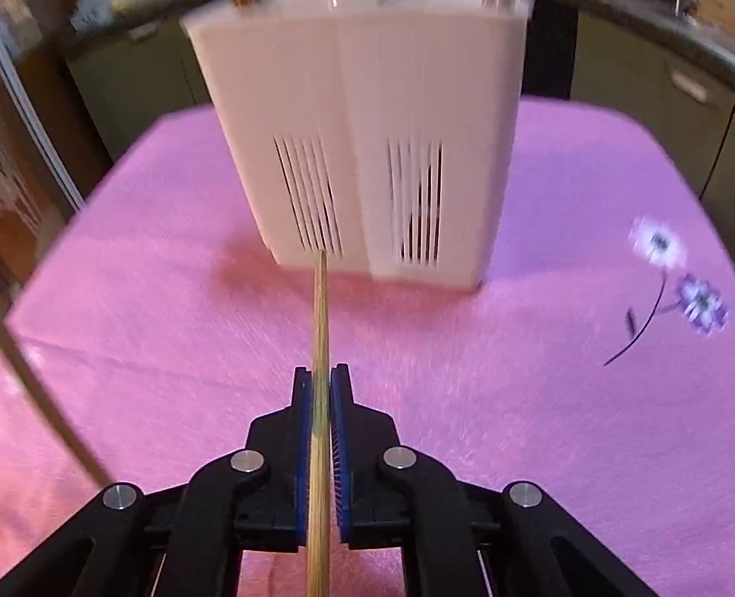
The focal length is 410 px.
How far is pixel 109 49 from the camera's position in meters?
0.984

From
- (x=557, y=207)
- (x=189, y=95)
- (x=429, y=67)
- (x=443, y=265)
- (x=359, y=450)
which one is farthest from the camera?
(x=189, y=95)

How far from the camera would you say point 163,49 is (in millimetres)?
1077

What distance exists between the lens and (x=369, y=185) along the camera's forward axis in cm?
18.7

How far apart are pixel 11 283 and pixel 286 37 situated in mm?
810

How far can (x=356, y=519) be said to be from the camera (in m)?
0.065

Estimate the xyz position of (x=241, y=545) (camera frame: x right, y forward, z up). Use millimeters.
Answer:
(-21, 60, -44)

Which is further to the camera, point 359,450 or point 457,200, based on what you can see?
point 457,200

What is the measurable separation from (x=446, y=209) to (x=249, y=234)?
0.137m

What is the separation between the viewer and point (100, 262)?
0.841ft

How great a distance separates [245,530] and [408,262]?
17.5 cm

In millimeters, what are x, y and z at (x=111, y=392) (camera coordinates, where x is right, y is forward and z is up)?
(-140, 190, -54)

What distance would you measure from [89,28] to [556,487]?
1.684 metres

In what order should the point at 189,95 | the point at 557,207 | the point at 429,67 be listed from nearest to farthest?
1. the point at 429,67
2. the point at 557,207
3. the point at 189,95

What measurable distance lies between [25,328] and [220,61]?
24.0 cm

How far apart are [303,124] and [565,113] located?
31.7cm

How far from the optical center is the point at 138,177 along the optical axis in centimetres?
32.7

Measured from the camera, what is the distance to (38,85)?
2.657 feet

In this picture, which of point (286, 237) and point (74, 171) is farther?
point (74, 171)

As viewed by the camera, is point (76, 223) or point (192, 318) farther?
point (76, 223)

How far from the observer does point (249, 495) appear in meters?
0.068

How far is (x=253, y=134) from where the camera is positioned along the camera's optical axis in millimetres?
173

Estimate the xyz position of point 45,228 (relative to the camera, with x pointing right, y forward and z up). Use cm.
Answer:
(-79.0, 76.7, 17.1)
